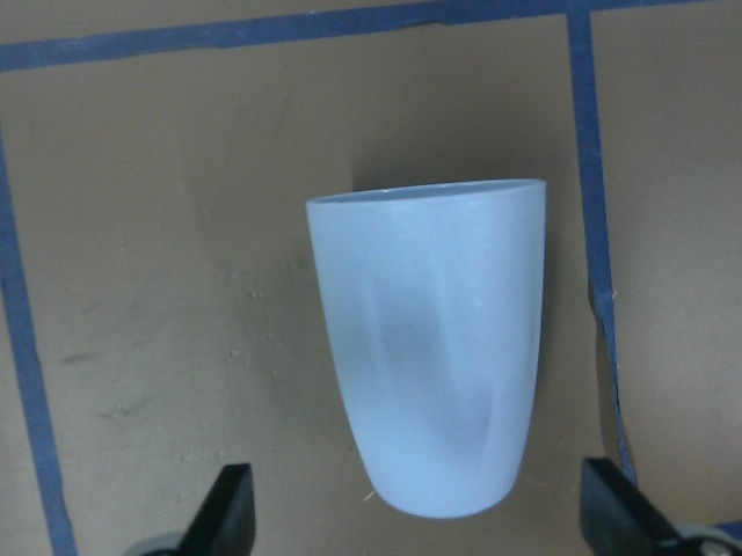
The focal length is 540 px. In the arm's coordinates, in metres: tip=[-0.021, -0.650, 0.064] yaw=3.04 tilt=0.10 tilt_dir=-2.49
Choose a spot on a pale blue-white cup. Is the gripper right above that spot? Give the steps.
Pale blue-white cup: at (434, 349)
Where the gripper would land: (406, 454)
Gap right in the picture ≈ 0.008 m
Gap up in the picture ≈ 0.036 m
Picture right, in the arm's axes = (cos(yaw), sin(yaw)) = (cos(3.04), sin(3.04)) = (-0.995, 0.101)
Picture up, in the arm's axes = (-sin(yaw), cos(yaw)) = (-0.101, -0.995)
Move = gap right × picture right + gap up × picture up = 0.008 × (-0.995, 0.101) + 0.036 × (-0.101, -0.995) = (-0.012, -0.035) m
Target = tip + move = (-0.021, -0.650) + (-0.012, -0.035) = (-0.033, -0.685) m
Distance to move = √((-0.012)² + (-0.035)²) = 0.037 m
Lined up (within 0.02 m)? 0.037 ≥ 0.02, so no
